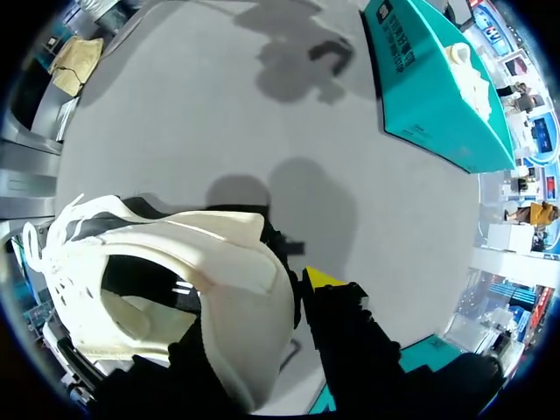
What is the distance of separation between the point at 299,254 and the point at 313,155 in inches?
4.66

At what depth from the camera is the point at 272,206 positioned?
20.9 cm

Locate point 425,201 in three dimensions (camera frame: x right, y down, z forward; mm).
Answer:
(230, -1, 238)

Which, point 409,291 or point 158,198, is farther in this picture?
point 409,291

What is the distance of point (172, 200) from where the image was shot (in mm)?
194

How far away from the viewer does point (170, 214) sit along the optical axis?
0.19 m

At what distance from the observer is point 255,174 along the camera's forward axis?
20.7 centimetres

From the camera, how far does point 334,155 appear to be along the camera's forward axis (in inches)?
8.60

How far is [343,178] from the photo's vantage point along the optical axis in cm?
22.0

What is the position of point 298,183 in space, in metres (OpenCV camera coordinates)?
(0.017, -0.022, 0.213)

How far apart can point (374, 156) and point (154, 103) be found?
31.7 centimetres

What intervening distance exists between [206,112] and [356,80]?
22.3 cm

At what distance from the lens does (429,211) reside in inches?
9.43

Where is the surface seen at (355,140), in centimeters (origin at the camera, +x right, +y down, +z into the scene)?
(9.4, -8.1, 22.2)

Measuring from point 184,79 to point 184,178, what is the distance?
149mm

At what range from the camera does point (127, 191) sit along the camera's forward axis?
0.18m

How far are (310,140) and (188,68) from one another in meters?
0.21

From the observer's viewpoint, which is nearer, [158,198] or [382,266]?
[158,198]

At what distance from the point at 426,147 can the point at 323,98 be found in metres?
0.19

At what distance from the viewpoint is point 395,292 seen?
231 mm

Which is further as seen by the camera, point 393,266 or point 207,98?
point 393,266
